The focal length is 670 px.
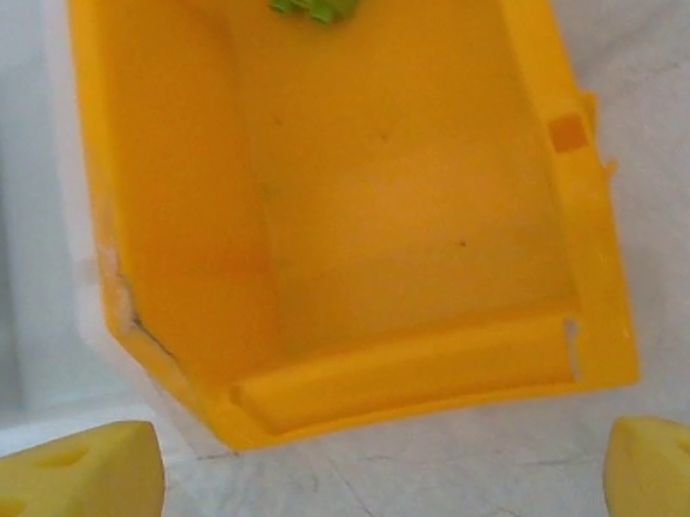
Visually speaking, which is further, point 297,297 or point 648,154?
point 297,297

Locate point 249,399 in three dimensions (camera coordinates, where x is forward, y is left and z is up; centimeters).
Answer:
(19.1, 2.6, -3.9)

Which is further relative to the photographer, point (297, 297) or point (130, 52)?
point (297, 297)

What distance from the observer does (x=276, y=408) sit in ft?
0.633

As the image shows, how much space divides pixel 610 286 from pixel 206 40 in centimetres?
15.7

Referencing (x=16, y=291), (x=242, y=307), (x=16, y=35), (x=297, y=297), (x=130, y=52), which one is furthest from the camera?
(x=16, y=291)

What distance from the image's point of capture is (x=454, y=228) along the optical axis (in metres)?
0.216

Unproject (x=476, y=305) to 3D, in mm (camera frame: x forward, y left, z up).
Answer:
(213, -42, -15)

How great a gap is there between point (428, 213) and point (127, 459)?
14.9cm

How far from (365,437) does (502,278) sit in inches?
2.77

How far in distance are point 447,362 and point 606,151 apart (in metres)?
0.085

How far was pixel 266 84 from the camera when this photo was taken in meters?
0.242

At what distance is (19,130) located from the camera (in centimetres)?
28.6

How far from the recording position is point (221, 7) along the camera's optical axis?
0.241m

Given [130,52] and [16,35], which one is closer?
[130,52]

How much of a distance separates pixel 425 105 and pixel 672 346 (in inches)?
4.19

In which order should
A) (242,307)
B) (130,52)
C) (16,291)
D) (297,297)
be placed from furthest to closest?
(16,291)
(297,297)
(242,307)
(130,52)

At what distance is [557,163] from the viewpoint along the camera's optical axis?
13.3cm

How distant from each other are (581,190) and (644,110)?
3.45 inches

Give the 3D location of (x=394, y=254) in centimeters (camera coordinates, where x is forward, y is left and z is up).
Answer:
(22.3, -1.7, 0.2)

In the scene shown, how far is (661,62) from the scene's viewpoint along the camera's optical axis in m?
0.199

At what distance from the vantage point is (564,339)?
0.551ft

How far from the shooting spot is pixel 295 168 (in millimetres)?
236
